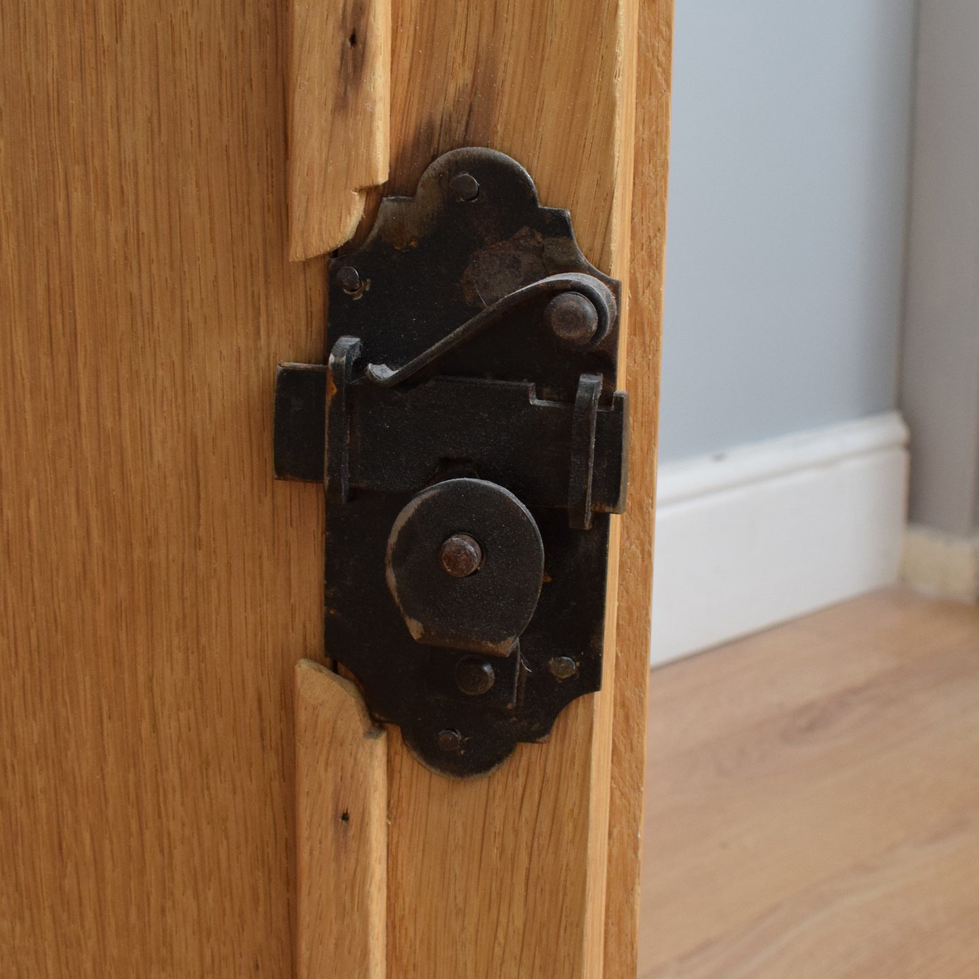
Input: So how far away from us is the black cast iron latch in this picture?
Options: 79 centimeters | 39 centimeters
Output: 39 centimeters
Input: For my lab report, what is the width of the black cast iron latch?
Options: 6 centimeters | 8 centimeters
Output: 8 centimeters
Input: Give me the longest visible dimension of the black cast iron latch.
Options: 10 centimeters | 15 centimeters
Output: 15 centimeters
Input: How much distance separates the camera from the rusty screw near 572,318?
Options: 23 centimeters | 8 centimeters | 37 centimeters | 14 centimeters
Output: 37 centimeters
Input: I'd like the real length of the metal lever arm, please.
Options: 3 centimeters | 6 centimeters | 1 centimeter
Output: 6 centimeters
Input: Determine the physical width of the rusty screw near 572,318.
Output: 1 centimeter.
Input: Any idea how far the metal lever arm near 497,314 is from the black cast iron latch near 466,462?
Output: 4 centimeters.
Input: How far from the camera would you say the metal lever arm is?
Options: 37 centimeters | 53 centimeters
Output: 37 centimeters
